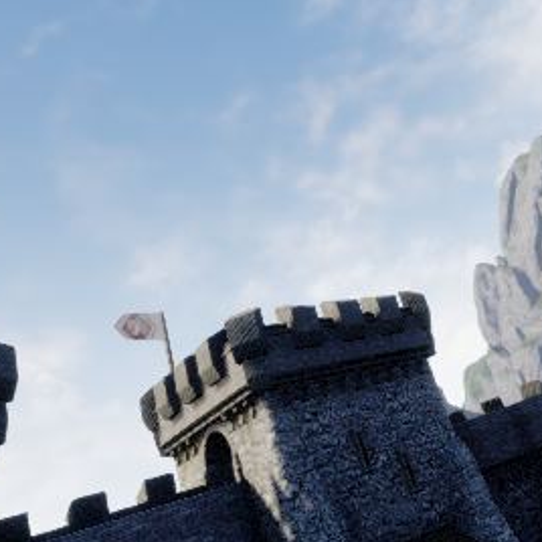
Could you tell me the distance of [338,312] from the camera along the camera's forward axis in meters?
30.7

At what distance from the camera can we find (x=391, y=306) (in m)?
32.4

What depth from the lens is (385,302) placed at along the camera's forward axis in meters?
32.3

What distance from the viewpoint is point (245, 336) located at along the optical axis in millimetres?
28341

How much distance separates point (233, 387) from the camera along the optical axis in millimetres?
29408

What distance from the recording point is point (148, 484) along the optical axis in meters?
32.0

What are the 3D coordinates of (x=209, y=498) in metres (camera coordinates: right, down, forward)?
(-2.11, 8.95, 28.44)

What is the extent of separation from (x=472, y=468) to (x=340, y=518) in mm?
7952

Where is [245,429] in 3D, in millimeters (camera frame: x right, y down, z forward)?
(-746, 6629, 29609)

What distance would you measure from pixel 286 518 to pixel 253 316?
796 cm

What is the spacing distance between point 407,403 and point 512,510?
29.3ft

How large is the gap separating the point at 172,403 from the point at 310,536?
10.5 meters

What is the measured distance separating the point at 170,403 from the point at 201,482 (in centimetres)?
394

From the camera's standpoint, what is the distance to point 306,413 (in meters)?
28.8

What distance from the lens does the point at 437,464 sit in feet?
101

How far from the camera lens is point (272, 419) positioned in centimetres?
2808

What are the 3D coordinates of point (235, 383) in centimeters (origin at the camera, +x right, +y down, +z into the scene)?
(-119, 461, 2925)

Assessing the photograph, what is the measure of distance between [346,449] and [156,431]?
452 inches
